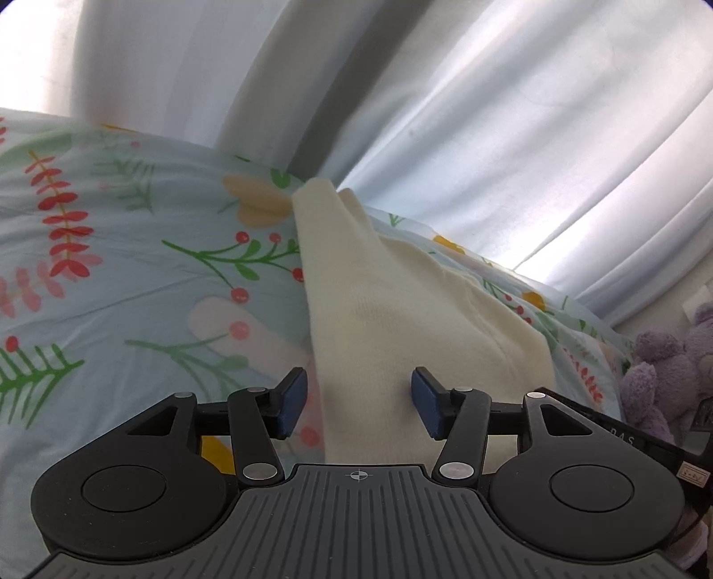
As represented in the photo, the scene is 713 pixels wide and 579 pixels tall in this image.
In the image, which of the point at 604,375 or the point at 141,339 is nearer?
the point at 141,339

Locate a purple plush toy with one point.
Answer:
(664, 370)

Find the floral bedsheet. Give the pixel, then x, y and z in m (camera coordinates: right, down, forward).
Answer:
(111,267), at (-0.152, -0.016, 0.165)

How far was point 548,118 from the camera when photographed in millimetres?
297

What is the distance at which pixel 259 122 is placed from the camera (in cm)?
27.4

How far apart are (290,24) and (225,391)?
0.266 meters

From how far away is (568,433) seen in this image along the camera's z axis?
72 millimetres

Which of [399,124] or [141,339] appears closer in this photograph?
[141,339]

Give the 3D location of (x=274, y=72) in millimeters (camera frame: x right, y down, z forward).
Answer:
(-70, -187, 230)

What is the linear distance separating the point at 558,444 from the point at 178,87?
0.361 metres

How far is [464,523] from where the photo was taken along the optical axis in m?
0.045

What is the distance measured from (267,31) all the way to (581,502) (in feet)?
1.046

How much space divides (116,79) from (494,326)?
15.84 inches

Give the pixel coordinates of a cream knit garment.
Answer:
(401, 321)

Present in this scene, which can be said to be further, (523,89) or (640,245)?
(640,245)

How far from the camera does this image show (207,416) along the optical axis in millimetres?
87

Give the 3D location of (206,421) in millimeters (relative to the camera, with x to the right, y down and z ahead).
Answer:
(-45, 38, 86)

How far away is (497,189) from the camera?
39.1 centimetres

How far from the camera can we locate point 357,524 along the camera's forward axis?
0.154 feet

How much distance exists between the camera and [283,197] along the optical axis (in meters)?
0.282
